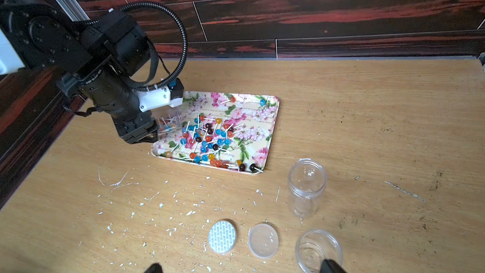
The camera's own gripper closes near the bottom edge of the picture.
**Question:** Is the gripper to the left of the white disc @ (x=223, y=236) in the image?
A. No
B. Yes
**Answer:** A

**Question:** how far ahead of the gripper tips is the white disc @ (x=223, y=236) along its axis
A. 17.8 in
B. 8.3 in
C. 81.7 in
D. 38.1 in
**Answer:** B

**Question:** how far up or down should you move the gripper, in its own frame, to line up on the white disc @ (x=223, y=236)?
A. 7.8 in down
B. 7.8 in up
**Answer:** A

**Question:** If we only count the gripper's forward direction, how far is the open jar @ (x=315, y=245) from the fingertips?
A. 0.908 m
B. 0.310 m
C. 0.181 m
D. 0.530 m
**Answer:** C

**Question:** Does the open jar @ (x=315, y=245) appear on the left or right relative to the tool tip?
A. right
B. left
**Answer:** A

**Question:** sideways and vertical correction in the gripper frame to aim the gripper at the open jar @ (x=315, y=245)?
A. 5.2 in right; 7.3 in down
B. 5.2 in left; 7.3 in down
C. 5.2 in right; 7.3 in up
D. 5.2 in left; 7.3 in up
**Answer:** A

